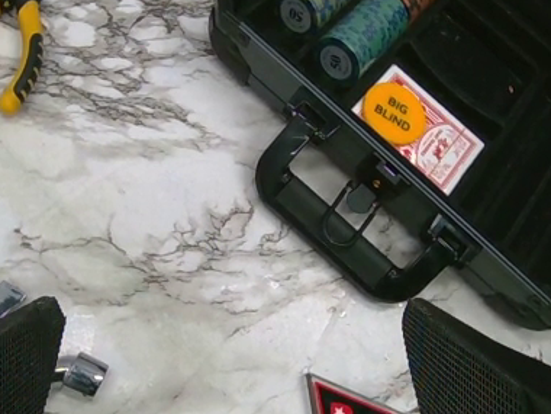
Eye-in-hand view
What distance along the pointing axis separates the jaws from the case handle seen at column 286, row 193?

178 millimetres

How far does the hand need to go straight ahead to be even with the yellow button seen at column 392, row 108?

246 millimetres

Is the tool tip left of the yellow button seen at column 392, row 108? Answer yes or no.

Yes

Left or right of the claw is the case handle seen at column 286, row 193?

Right

